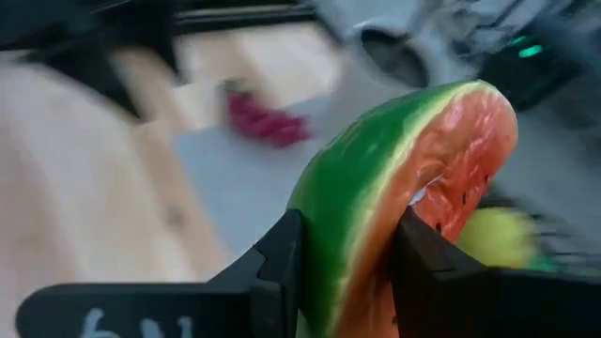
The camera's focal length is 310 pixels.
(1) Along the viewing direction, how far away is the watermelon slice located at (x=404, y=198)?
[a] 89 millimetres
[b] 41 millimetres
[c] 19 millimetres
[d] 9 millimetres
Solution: [a] 89 millimetres
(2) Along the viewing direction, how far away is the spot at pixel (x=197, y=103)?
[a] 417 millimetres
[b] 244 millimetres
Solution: [a] 417 millimetres
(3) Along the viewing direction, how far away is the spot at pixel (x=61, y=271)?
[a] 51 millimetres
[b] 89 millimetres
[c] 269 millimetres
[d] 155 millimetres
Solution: [c] 269 millimetres
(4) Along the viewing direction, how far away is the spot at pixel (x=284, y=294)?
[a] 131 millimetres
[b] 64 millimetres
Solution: [b] 64 millimetres
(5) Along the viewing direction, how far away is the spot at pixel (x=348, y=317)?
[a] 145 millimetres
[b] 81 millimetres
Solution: [b] 81 millimetres
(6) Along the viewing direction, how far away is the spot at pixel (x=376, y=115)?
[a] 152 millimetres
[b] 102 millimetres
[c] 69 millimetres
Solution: [b] 102 millimetres
